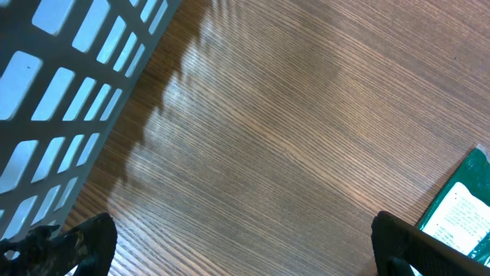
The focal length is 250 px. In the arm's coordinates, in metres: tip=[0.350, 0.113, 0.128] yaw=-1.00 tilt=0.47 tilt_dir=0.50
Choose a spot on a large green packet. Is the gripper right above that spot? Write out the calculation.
Large green packet: at (455, 221)
Spot straight below the gripper: (239, 176)
Error right in the image ≈ 0.215 m
Error up in the image ≈ -0.045 m
Image right, in the arm's axes = (cos(yaw), sin(yaw)) = (cos(-1.00), sin(-1.00)) = (0.540, -0.841)
Image up, in the arm's axes = (-sin(yaw), cos(yaw)) = (0.841, 0.540)
Move = error right · image right + error up · image up = 0.215 · (0.540, -0.841) + (-0.045) · (0.841, 0.540) = (0.078, -0.205) m
Goal = tip + move = (0.350, 0.113) + (0.078, -0.205) = (0.428, -0.092) m
Length of the move = √(0.078² + (-0.205)²) = 0.219 m
Lined up (within 0.02 m)? 0.219 ≥ 0.02, so no
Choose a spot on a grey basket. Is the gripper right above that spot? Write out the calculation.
Grey basket: at (79, 43)
Spot straight below the gripper: (239, 176)
Error right in the image ≈ -0.086 m
Error up in the image ≈ 0.084 m
Image right, in the arm's axes = (cos(yaw), sin(yaw)) = (cos(-1.00), sin(-1.00)) = (0.540, -0.841)
Image up, in the arm's axes = (-sin(yaw), cos(yaw)) = (0.841, 0.540)
Move = error right · image right + error up · image up = -0.086 · (0.540, -0.841) + 0.084 · (0.841, 0.540) = (0.024, 0.118) m
Goal = tip + move = (0.350, 0.113) + (0.024, 0.118) = (0.374, 0.231) m
Length of the move = √(0.024² + 0.118²) = 0.120 m
Lined up (within 0.02 m)? 0.120 ≥ 0.02, so no
